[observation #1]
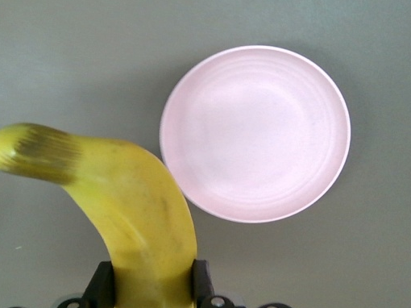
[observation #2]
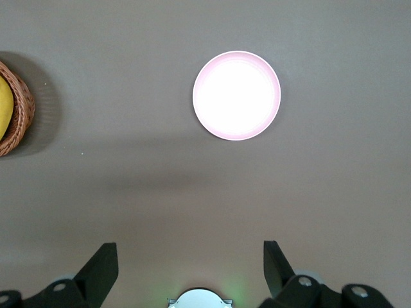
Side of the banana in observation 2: left.
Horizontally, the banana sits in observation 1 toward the left.
